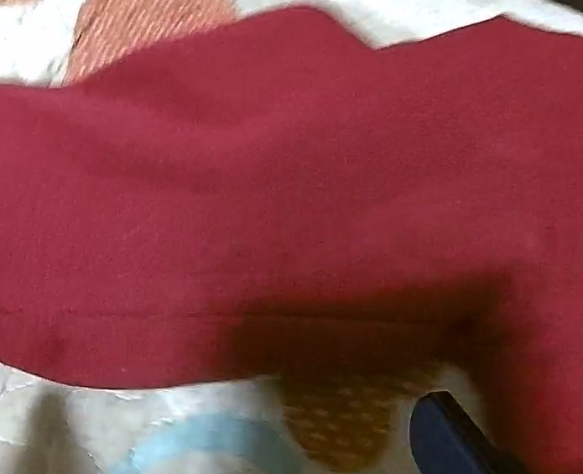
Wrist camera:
Looking through the camera, the point at (448, 325) is about 143 millimetres away.
Measured point to point, the point at (2, 153) and the point at (455, 464) are 166 millimetres apart.
The segment joining the point at (468, 111) and the point at (575, 259) has a length of 71 millimetres.
In the real scene, the point at (448, 325) and the point at (86, 28) are separated by 205 millimetres, point to point.
From where the picture was taken, the point at (86, 28) is about 221 millimetres away.
When the point at (314, 148) and the point at (455, 464) are compared by camera distance, the farther is the point at (314, 148).
Relative to the camera, the point at (575, 259) sits at a depth of 155 millimetres.
The point at (468, 111) is at a depth of 192 millimetres.
